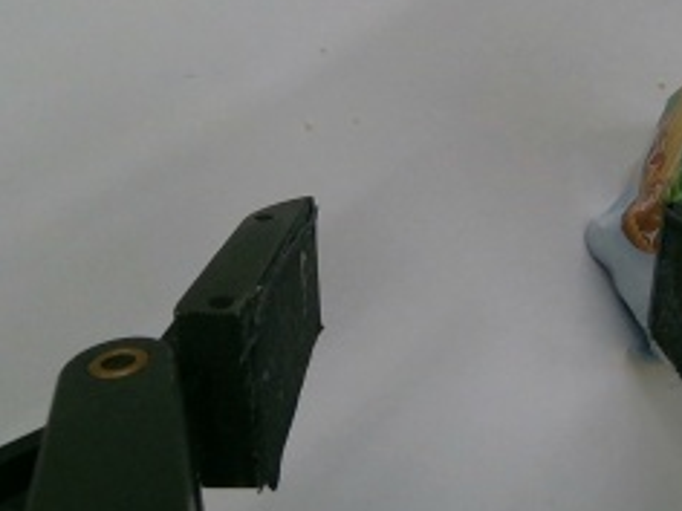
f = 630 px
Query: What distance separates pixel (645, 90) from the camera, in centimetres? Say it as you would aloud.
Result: Twenty-four centimetres
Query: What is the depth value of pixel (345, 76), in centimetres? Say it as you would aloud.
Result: Twenty-three centimetres
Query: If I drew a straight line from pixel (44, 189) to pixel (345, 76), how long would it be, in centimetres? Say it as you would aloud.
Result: Eleven centimetres
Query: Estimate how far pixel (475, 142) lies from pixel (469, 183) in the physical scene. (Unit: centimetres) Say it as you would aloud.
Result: Two centimetres
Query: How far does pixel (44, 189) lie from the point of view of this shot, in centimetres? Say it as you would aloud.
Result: Twenty centimetres
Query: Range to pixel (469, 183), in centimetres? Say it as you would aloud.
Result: Twenty-two centimetres
